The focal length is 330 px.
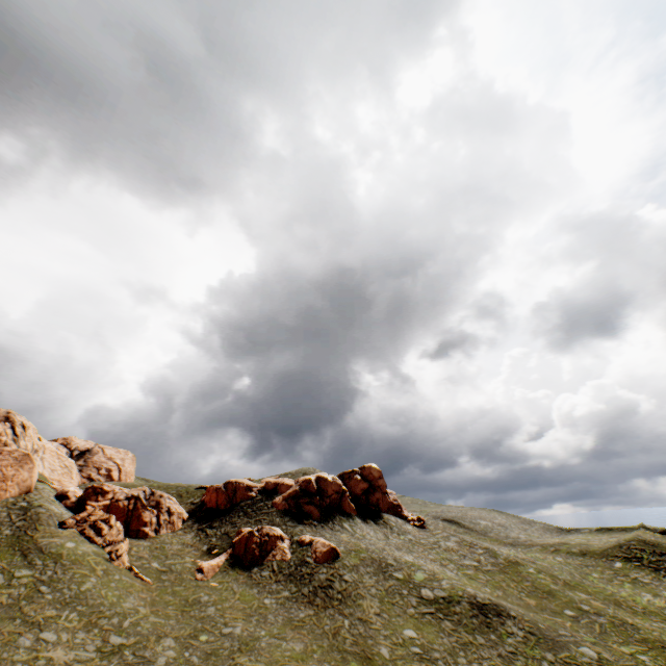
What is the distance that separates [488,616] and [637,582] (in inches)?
1046

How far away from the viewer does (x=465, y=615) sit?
30125mm

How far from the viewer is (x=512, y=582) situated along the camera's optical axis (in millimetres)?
38188

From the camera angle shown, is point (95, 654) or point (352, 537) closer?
point (95, 654)

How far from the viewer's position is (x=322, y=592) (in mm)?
31156

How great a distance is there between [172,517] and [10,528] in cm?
1699

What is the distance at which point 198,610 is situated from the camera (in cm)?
2778

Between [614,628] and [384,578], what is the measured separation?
69.8 ft

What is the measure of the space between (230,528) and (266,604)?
50.2ft

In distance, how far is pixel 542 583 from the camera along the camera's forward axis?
3875 centimetres

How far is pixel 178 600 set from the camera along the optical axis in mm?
28734

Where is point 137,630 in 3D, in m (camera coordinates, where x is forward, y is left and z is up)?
(23.95, 14.04, -21.37)

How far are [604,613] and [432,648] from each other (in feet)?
67.8

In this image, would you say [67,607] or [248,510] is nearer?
[67,607]

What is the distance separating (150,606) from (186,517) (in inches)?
807

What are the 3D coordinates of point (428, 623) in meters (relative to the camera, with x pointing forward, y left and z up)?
(28.75, -8.22, -25.11)

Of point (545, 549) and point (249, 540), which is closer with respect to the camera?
point (249, 540)

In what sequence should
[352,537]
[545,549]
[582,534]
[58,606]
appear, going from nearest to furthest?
[58,606] < [352,537] < [545,549] < [582,534]

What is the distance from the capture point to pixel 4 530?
29.4 metres

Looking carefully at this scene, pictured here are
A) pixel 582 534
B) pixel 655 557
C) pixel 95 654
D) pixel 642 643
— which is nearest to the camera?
pixel 95 654

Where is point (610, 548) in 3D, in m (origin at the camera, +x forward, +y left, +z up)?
(49.50, -41.22, -32.10)

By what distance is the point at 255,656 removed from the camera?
76.5 ft

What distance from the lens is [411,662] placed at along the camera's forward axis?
2452 cm
